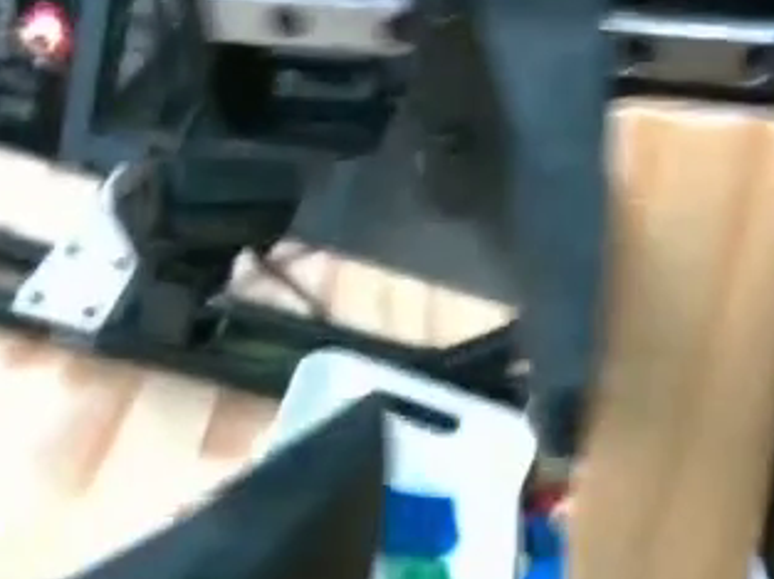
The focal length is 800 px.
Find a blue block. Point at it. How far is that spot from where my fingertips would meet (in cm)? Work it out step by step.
Where the fingertips would meet: pixel (571, 438), depth ~ 11.0 cm
Blue block: pixel (421, 513), depth ~ 46.4 cm
Ahead = object depth - fingertip depth = 46.4 - 11.0 = 35.4 cm
Right of the fingertips ~ -5.4 cm
Down from the fingertips ~ 10.6 cm
Distance = sqrt(ahead**2 + right**2 + down**2) = sqrt(35.4**2 + (-5.4)**2 + 10.6**2) = 37.3 cm
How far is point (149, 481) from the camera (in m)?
0.437
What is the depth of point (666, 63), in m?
0.146
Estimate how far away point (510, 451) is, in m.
0.474
